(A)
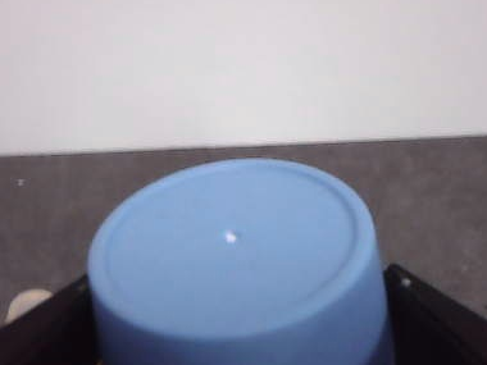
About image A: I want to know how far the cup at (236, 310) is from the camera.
0.094 m
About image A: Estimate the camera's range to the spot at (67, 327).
0.107 m
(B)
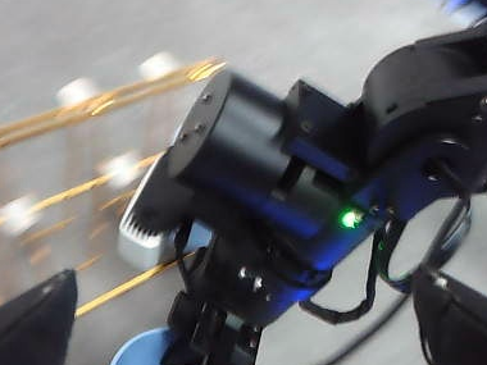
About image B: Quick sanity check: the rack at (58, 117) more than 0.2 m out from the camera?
Yes
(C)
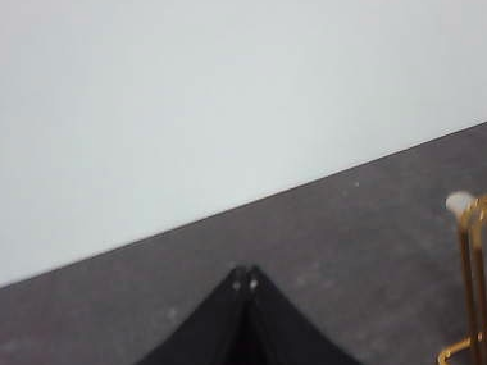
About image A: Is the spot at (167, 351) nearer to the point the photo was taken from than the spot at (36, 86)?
Yes
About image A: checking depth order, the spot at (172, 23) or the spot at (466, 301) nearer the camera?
The spot at (466, 301)
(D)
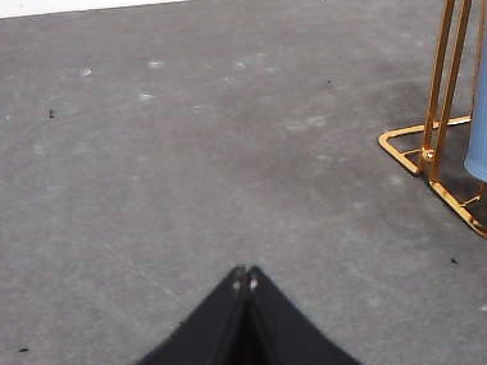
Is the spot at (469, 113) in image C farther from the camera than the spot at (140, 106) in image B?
Yes
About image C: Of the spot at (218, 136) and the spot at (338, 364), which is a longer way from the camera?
The spot at (218, 136)
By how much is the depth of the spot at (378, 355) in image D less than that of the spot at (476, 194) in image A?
0.369 m
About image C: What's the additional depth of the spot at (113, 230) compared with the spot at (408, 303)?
0.244 m
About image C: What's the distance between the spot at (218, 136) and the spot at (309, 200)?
0.149 m
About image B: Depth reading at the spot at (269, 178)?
0.281 m
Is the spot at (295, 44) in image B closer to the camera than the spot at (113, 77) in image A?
No
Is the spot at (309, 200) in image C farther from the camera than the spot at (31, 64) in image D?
Yes
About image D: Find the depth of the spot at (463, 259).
0.307 m
